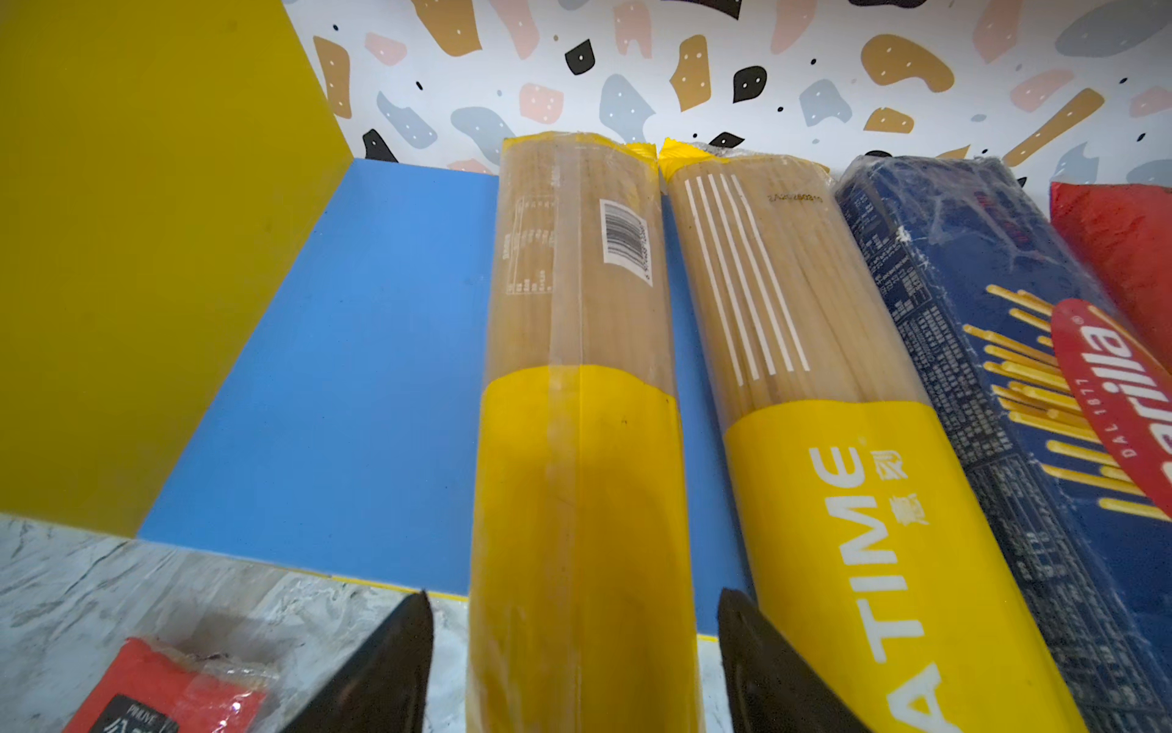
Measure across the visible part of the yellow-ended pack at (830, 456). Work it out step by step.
True span ≈ 7.3 cm
Edges: (736, 501), (931, 409)
Apparent span = √((931 - 736)² + (501 - 409)²) = 216 px
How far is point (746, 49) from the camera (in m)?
0.26
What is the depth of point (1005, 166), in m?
0.19
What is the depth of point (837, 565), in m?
0.11
